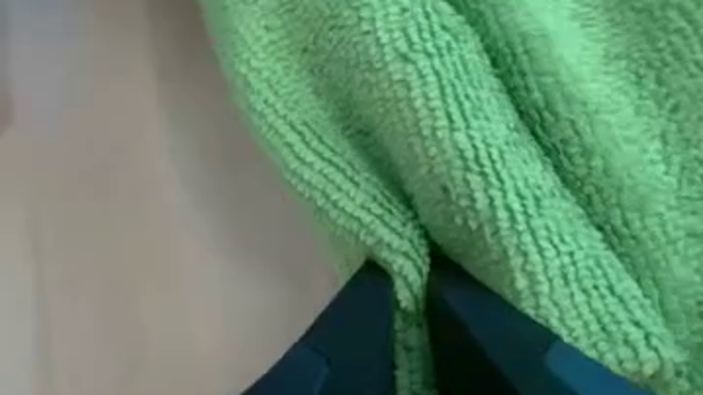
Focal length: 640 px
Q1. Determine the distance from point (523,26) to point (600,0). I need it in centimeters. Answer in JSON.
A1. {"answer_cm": 1.7}

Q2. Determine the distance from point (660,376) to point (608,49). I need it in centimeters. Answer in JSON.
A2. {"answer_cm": 5.4}

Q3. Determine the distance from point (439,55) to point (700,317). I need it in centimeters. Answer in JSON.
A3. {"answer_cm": 5.5}

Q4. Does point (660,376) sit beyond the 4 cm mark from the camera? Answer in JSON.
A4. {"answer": true}

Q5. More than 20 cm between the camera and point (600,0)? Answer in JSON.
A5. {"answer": false}

